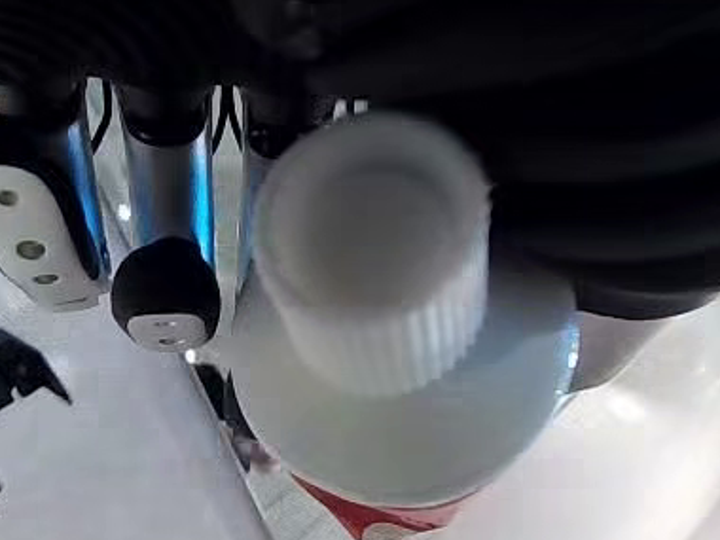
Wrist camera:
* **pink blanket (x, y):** pink blanket not found
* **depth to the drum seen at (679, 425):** drum not found
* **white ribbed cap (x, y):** (372, 252)
